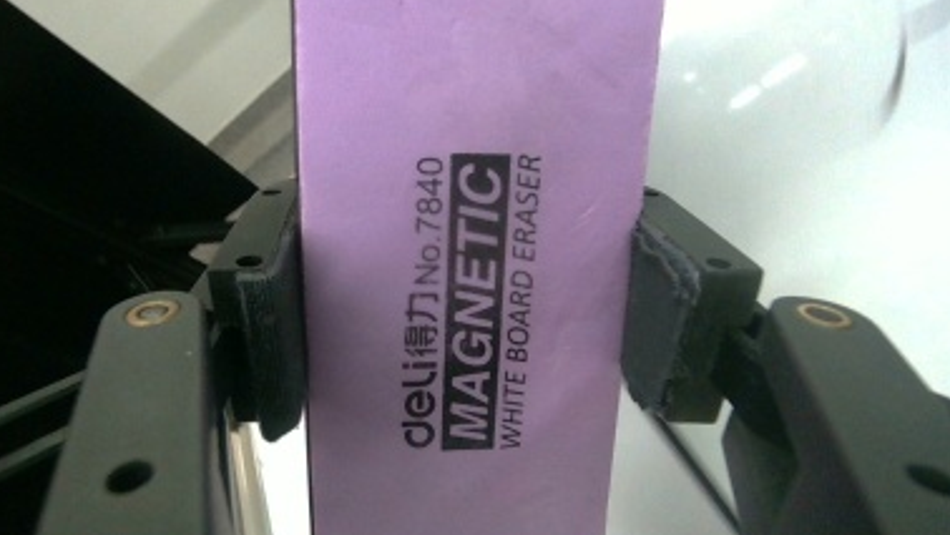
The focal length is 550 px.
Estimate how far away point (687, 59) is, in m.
0.28
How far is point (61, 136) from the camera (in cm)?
106.3
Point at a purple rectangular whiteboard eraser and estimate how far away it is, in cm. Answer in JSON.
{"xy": [476, 74], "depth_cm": 8.6}
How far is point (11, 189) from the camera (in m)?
1.04
